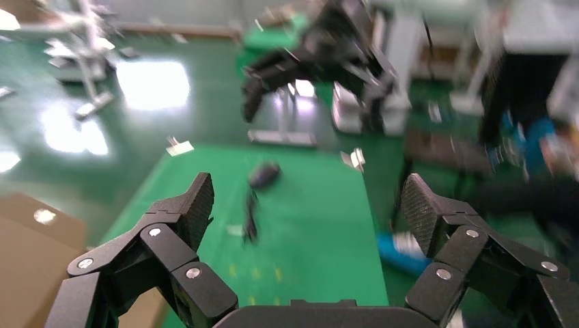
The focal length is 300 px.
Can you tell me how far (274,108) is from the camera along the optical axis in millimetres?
737

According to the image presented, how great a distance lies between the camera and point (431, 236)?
0.413 feet
